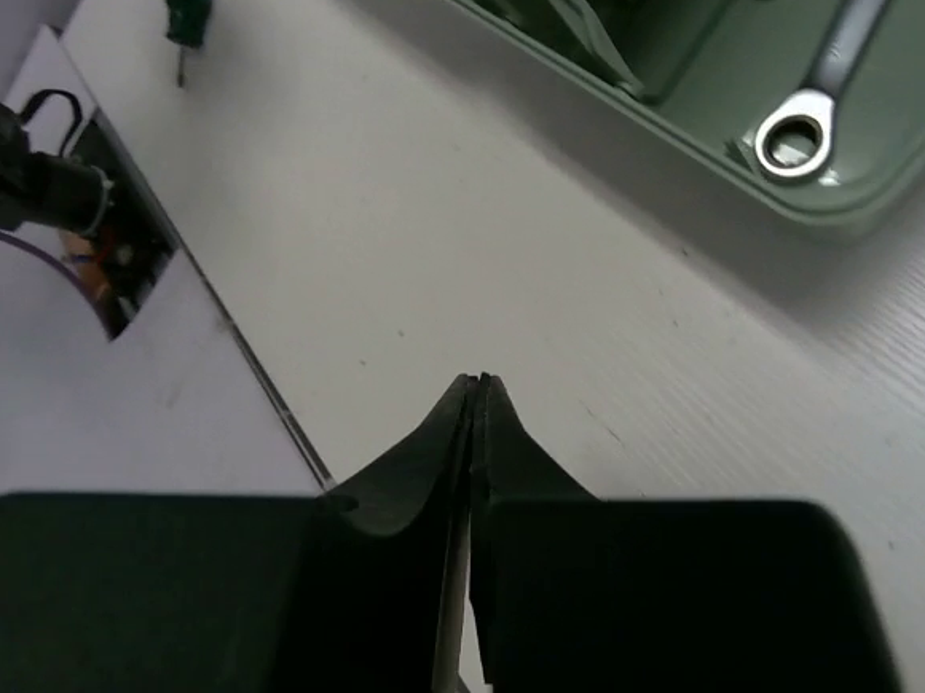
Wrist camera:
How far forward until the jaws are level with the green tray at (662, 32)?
23.6 centimetres
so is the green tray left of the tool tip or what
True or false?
false
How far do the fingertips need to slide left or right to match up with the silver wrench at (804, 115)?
right by 13.8 centimetres
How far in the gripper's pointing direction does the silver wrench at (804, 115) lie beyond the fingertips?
16.3 centimetres
